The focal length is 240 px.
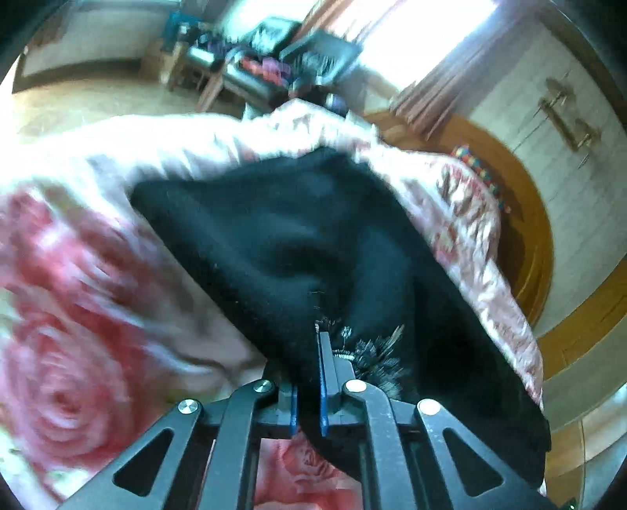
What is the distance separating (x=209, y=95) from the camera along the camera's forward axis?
1.299 m

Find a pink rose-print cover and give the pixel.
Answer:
(78,314)

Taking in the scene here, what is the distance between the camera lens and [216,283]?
0.321 feet

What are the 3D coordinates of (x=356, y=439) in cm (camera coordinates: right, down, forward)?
(1.6, 5.6, 6.6)

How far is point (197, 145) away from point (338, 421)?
0.180 m

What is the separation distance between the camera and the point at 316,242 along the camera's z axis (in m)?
0.155

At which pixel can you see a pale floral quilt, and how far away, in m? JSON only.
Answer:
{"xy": [470, 220], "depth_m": 1.022}

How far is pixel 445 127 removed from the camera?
4.033 feet

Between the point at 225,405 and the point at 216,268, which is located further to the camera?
the point at 216,268

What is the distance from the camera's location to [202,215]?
0.113 meters

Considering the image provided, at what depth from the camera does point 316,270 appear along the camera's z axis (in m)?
0.152

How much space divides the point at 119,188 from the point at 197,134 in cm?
7.8

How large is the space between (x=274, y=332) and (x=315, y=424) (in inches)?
1.75

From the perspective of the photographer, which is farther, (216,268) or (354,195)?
(354,195)

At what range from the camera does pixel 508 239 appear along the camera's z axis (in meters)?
1.276

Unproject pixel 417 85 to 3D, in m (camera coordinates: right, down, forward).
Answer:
(0.736, -1.265, 1.119)

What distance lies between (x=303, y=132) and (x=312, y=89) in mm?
1189

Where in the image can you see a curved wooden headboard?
(537, 220)

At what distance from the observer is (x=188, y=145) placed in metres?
0.136

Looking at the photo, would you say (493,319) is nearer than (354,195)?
No
